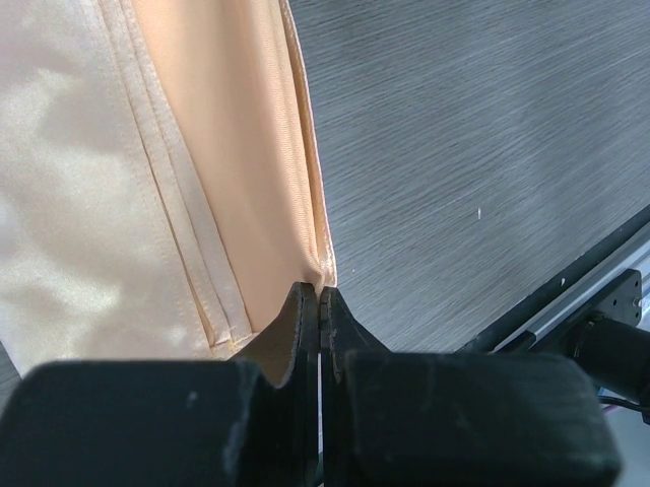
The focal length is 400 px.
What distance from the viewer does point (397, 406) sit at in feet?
0.10

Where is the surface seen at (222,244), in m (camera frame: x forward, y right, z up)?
(0.188, -0.048, 0.001)

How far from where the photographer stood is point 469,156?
10.75 inches

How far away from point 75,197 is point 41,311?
50 mm

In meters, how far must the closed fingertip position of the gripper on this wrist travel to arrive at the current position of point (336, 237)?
0.09

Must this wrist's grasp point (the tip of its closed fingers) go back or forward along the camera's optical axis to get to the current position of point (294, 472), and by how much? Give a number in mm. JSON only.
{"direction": "back", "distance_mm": 79}

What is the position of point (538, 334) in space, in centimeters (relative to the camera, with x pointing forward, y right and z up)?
(35.9, 19.3, -8.0)

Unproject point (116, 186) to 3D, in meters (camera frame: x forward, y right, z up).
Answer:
(0.167, -0.088, 0.025)

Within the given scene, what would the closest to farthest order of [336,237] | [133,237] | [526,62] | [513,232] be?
1. [133,237]
2. [336,237]
3. [526,62]
4. [513,232]

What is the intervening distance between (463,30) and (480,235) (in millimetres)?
139

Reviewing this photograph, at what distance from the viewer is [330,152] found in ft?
0.72

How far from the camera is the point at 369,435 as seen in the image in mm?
31

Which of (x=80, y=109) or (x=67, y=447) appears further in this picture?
(x=80, y=109)

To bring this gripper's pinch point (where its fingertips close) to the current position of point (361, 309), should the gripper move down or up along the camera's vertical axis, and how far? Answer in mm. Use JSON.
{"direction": "down", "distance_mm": 23}

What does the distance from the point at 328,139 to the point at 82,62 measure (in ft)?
0.38

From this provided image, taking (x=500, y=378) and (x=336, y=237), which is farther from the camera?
(x=336, y=237)

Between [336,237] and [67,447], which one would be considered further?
[336,237]

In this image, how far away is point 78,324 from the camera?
0.17 metres

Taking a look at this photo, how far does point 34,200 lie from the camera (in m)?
0.15

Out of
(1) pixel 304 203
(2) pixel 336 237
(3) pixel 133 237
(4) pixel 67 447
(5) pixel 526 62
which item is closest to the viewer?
(4) pixel 67 447

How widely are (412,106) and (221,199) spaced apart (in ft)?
0.44

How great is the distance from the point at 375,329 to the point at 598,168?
0.859 feet

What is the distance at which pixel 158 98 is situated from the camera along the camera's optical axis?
16.7 cm

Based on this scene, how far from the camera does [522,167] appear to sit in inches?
11.92

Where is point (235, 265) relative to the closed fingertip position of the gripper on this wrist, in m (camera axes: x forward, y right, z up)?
(0.040, -0.040, 0.009)

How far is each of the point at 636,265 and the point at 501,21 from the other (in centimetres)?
31.2

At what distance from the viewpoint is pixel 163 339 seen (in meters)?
0.18
